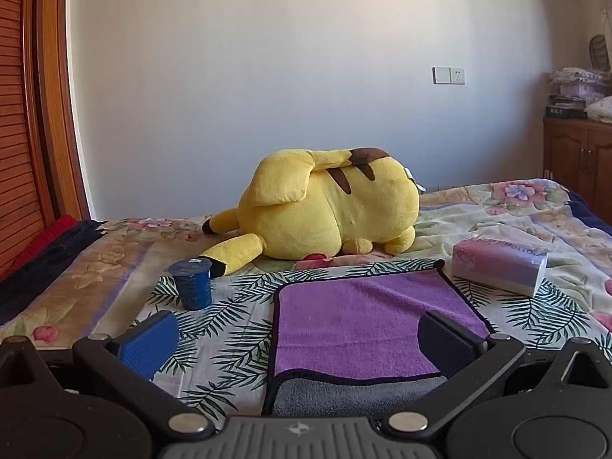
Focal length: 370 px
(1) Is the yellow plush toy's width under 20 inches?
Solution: Yes
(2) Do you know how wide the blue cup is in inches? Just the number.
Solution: 2.2
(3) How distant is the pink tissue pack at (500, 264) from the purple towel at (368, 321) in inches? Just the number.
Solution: 9.1
